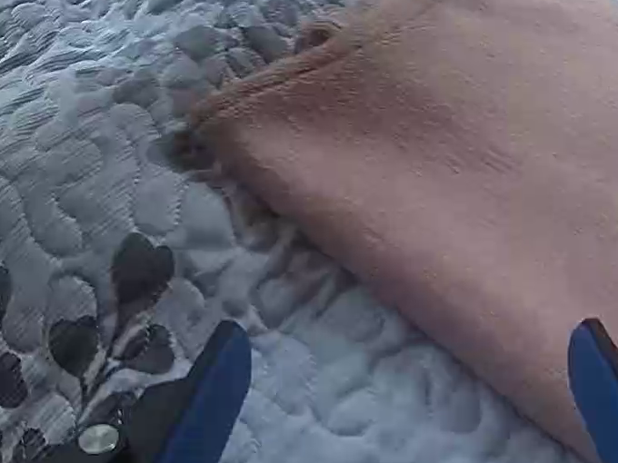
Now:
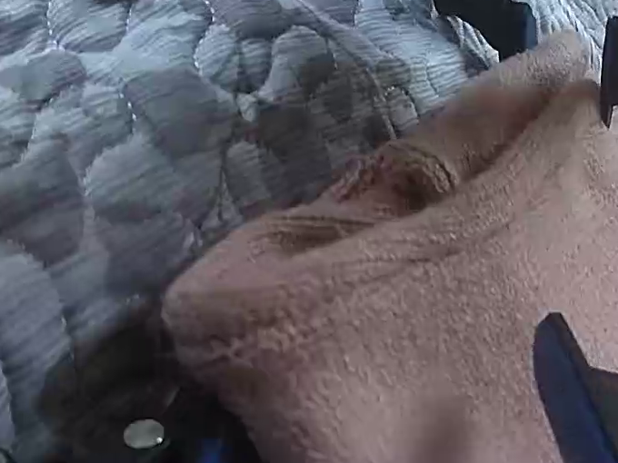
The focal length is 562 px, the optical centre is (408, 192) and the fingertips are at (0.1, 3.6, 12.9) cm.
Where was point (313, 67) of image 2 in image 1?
[270, 5]
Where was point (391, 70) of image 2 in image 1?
out of view
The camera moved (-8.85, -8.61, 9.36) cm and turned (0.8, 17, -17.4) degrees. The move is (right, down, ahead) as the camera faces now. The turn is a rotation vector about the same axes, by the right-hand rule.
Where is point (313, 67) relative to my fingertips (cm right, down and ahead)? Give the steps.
In image 1: (270, 5)
Lens distortion: significant, but it mostly cancels in the depth
Corrected for the turn = (270, 5) rotated by (-0.8, -17, 17.4) degrees = (150, -69)
Parallax in x = 150 - 313 = -163 px
Pixels from centre = 150 - 408 = -258 px
Depth = (focal length × move right - pixels from centre × move ahead) / parallax = (562 × (-8.85) - (-258) × 9.36) / (-163) = (-4973.7 - (-2414.88)) / (-163) = -2558.82 / (-163) = 15.7 cm
Right of the camera = (x - centre x) × depth / focal length = (313 - 408) × 15.7 / 562 = -2.7 cm
Down from the camera = (y - centre y) × depth / focal length = (67 - 192) × 15.7 / 562 = -3.5 cm
From the fingertips = (right, down, depth) - fingertips = (-2.7, -3.5, 15.7) - (0.1, 3.6, 12.9) = (-2.8, -7.1, 2.8) cm
If I closed now, would that point be between the fingertips? no
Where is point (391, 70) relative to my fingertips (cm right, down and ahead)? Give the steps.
In image 1: out of view, so can't triangulate
Depth by eye ≈ 17.9 cm
Right of the camera = (x - centre x) × depth / focal length = (391 - 408) × 17.9 / 562 = -0.5 cm
Down from the camera = (y - centre y) × depth / focal length = (70 - 192) × 17.9 / 562 = -3.9 cm
From the fingertips = (right, down, depth) - fingertips = (-0.5, -3.9, 17.9) - (0.1, 3.6, 12.9) = (-0.6, -7.5, 5.0) cm
If I closed now, would that point be between the fingertips? no
